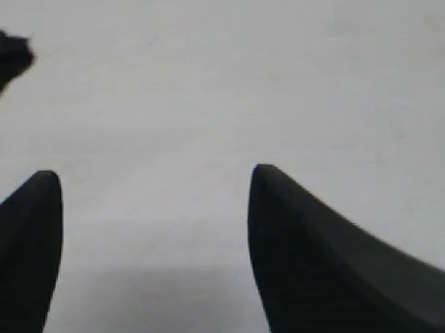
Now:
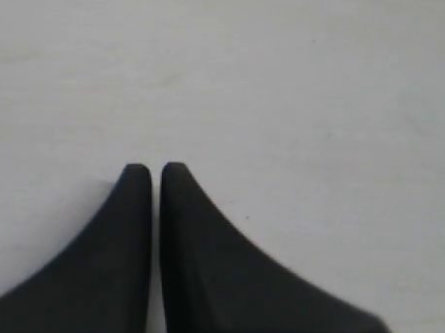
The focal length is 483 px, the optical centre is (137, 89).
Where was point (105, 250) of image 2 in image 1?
on the gripper
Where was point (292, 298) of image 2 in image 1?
on the gripper
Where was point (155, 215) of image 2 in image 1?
on the gripper
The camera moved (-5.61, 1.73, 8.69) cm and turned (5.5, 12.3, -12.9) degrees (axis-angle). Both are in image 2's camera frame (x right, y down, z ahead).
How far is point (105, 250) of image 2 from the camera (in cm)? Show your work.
Same point in image 1: it moves with the camera, so can't triangulate
Depth by eye ~ 7.8 cm
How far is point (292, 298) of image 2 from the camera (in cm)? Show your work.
Same point in image 1: it moves with the camera, so can't triangulate
Depth by eye ~ 6.2 cm
